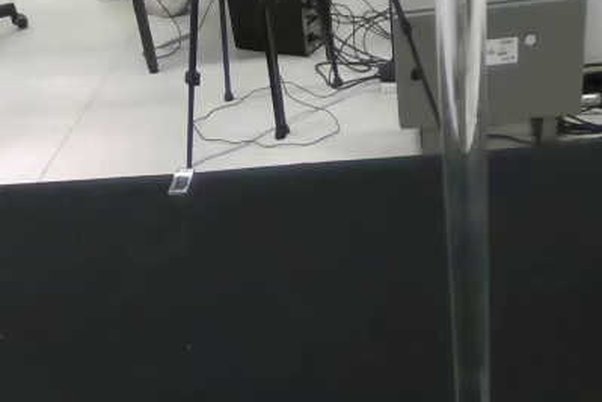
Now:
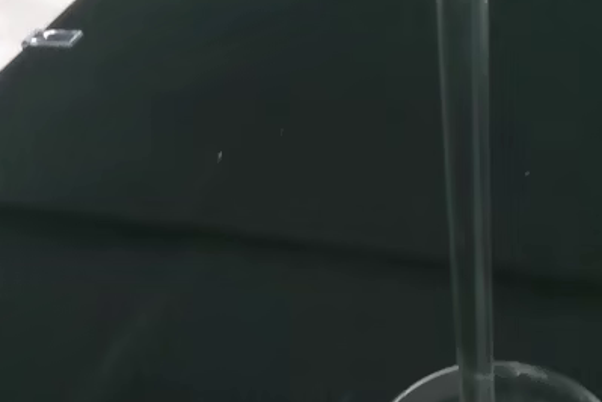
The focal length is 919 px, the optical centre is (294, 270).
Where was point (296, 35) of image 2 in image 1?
[8, 260]
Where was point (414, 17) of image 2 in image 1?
[101, 240]
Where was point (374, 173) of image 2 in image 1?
[80, 359]
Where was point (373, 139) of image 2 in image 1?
[77, 335]
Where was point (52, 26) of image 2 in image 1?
out of view
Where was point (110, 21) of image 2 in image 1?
out of view
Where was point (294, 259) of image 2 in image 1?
out of view
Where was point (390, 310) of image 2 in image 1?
out of view
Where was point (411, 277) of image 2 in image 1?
out of view
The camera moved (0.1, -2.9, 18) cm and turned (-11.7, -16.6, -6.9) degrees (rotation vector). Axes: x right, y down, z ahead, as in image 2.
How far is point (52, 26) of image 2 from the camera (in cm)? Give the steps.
Match in image 1: out of view, so can't triangulate
Estimated depth ≈ 71.7 cm
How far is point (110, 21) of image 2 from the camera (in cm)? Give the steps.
Match in image 1: out of view, so can't triangulate
Estimated depth ≈ 70.1 cm
